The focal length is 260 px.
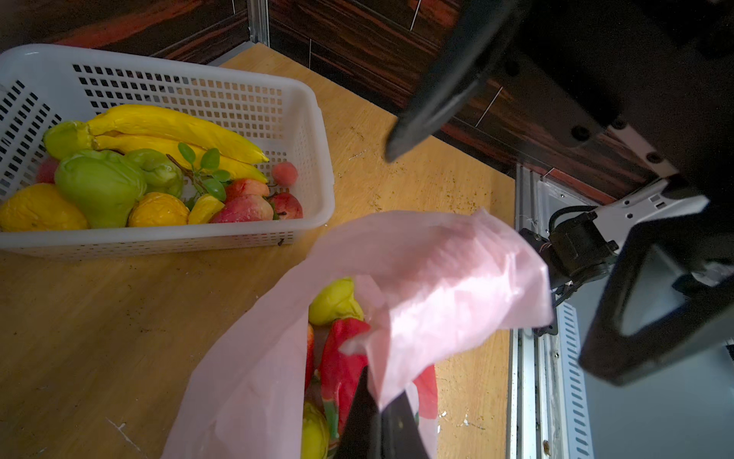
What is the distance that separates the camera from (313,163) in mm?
368

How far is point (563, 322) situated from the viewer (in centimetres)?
45.7

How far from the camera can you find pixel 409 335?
6.4cm

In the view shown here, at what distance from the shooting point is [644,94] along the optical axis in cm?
9.5

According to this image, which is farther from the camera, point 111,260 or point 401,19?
point 401,19

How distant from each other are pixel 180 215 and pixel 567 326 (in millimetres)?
618

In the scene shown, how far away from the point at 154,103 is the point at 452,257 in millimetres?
489

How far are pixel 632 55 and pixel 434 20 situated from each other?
53.9cm

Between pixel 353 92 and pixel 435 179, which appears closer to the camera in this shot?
pixel 435 179

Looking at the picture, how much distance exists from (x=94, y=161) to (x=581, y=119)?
38.2 cm

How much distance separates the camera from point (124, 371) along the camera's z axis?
0.27 metres

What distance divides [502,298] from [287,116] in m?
0.45

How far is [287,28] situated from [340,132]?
1.015 feet

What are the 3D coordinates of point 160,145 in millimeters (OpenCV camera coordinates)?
(-296, -112, 348)

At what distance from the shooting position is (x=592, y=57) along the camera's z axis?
98 millimetres

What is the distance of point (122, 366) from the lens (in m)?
0.27

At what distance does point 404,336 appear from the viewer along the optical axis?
64mm

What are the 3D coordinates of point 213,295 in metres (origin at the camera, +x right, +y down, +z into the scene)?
(-0.209, 0.073, 0.325)

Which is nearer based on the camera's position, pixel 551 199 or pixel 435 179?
pixel 435 179

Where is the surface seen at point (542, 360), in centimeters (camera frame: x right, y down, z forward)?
(26.1, 18.9, 41.2)

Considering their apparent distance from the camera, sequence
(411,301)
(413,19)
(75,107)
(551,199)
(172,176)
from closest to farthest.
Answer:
(411,301)
(172,176)
(75,107)
(413,19)
(551,199)

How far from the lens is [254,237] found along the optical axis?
327mm

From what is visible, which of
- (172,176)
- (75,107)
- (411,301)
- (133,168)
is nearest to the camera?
(411,301)
